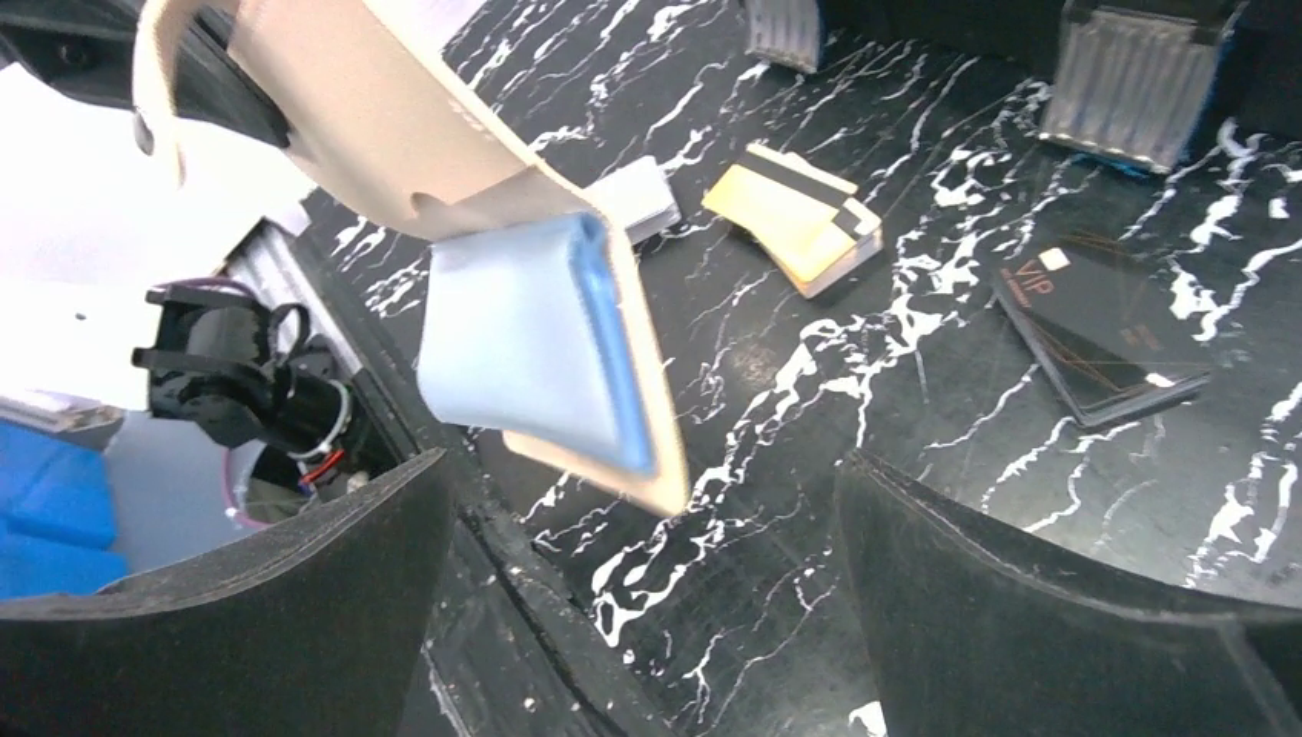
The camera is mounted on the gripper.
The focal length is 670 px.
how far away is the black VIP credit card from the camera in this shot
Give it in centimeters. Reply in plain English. The estimated depth of the black VIP credit card from the camera is 29.4 cm.
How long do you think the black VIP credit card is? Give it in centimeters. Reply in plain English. At its longest, the black VIP credit card measures roughly 9.0 cm.
